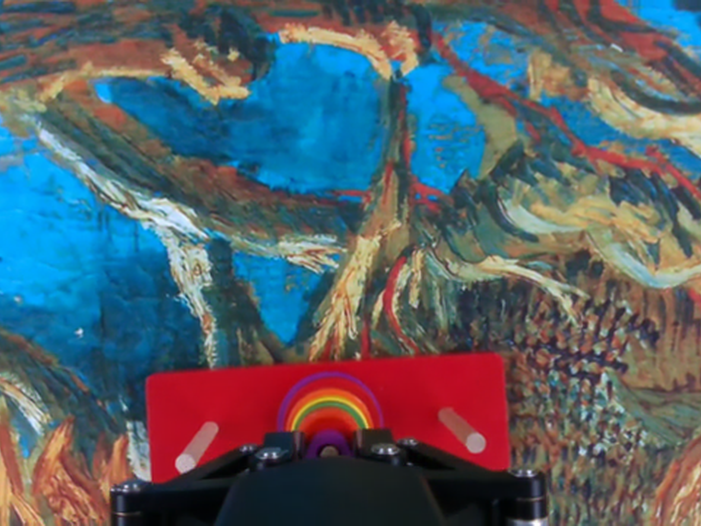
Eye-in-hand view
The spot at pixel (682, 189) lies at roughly 0.349 m from the camera.
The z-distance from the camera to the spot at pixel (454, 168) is 0.343 m.
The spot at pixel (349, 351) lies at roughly 0.341 m from the camera.
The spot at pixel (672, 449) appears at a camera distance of 0.349 m.
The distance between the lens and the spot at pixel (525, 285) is 0.345 m.
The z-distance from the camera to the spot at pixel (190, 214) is 0.336 m.
